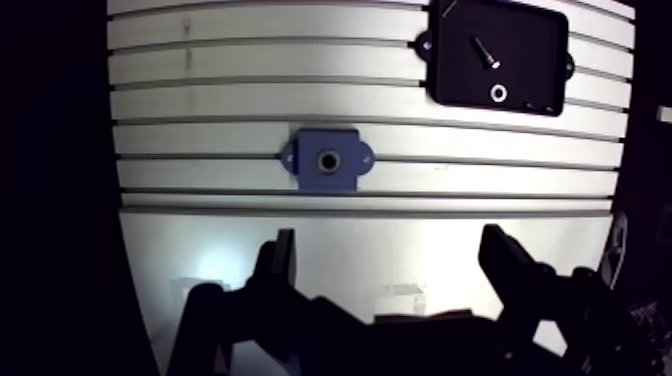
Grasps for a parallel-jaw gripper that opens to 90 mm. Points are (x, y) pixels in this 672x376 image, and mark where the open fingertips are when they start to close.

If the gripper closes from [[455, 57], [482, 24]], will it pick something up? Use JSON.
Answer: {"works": false, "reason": "slips"}

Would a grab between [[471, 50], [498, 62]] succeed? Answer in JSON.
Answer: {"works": false, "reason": "slips"}

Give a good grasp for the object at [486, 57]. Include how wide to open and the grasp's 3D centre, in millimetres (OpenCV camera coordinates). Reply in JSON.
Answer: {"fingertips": [[467, 68], [497, 39]], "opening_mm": 61, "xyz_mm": [210, -180, 445]}

